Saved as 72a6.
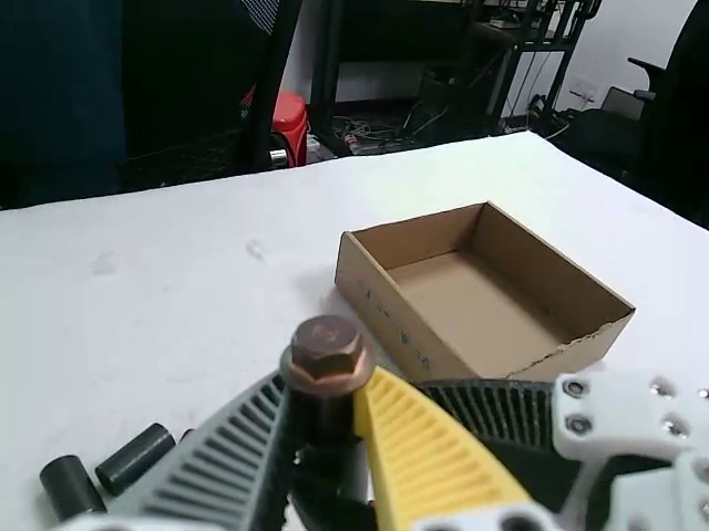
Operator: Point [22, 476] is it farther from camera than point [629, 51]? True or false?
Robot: False.
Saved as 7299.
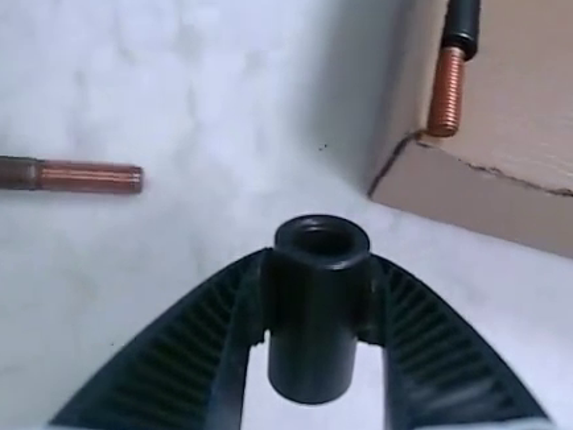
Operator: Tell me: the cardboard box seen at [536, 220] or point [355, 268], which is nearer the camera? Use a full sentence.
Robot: In this photo, of the cardboard box seen at [536, 220] and point [355, 268], the one closer to the camera is point [355, 268].
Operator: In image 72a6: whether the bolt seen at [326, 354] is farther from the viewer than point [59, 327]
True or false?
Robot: False.
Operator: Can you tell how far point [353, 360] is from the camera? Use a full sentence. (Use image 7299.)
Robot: The distance from the camera to point [353, 360] is 13.3 centimetres.
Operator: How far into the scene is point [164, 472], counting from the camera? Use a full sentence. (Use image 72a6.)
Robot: Point [164, 472] appears at a camera distance of 8.7 centimetres.
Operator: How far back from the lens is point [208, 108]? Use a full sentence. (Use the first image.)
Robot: Point [208, 108] has a depth from the camera of 83.6 centimetres.
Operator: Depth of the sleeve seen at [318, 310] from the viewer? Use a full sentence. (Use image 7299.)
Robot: From the lens, the sleeve seen at [318, 310] is about 12.1 centimetres away.
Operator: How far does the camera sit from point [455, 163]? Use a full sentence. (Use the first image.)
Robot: Judging by eye, point [455, 163] is 76.5 centimetres from the camera.
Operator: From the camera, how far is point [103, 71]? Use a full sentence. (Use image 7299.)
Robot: The depth of point [103, 71] is 19.8 centimetres.
